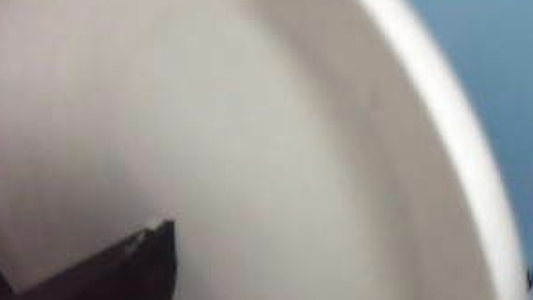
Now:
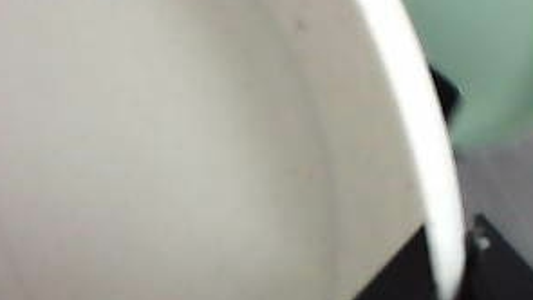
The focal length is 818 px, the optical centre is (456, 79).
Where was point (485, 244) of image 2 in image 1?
on the gripper
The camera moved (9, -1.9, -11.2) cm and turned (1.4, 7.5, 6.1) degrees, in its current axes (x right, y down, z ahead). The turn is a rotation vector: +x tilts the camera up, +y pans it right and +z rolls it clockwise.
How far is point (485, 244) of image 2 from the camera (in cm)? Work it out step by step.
Match in image 1: it moves with the camera, so can't triangulate
Depth ≈ 11.8 cm
